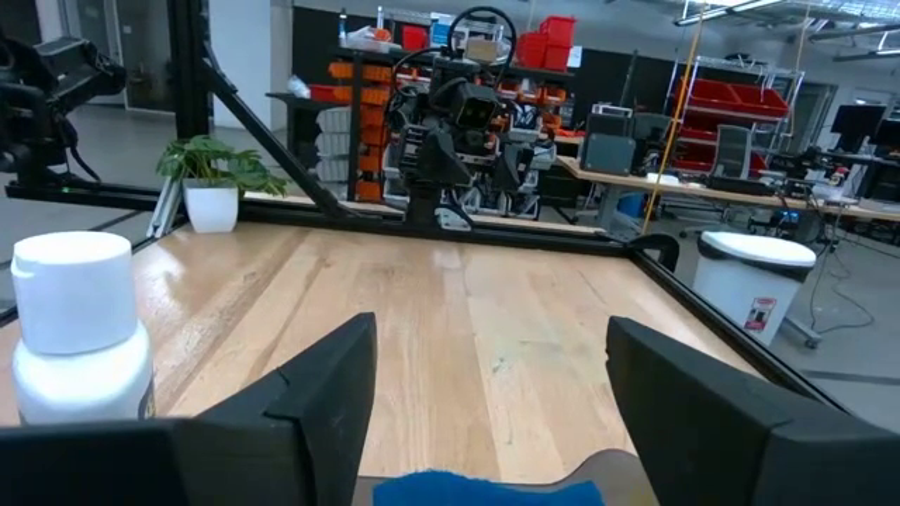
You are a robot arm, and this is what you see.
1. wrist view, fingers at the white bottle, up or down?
Down
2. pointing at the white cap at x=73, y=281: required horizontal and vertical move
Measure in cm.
Left 11 centimetres; up 1 centimetre
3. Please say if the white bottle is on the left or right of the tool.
Left
